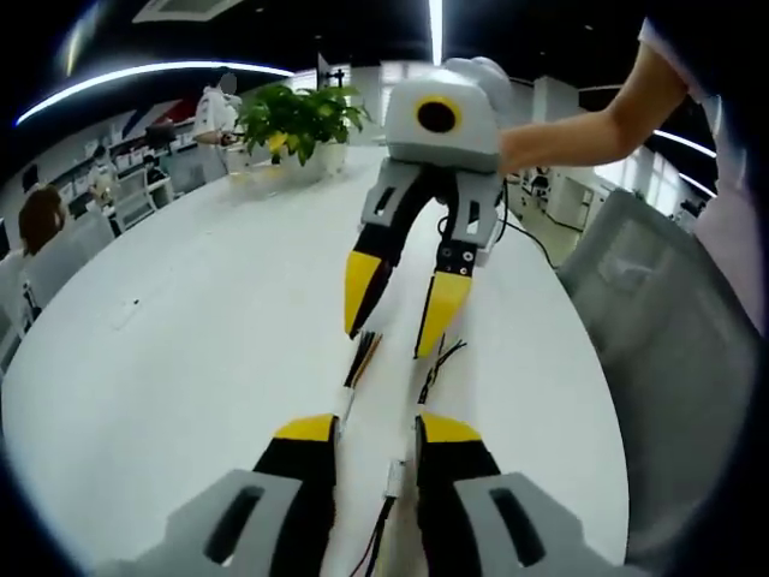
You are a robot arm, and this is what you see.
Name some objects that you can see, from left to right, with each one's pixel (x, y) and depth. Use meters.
1. green potted plant: [290, 124], 0.508 m
2. black wire connector cable: [369, 341], 0.208 m
3. black wire connector cable: [433, 374], 0.184 m

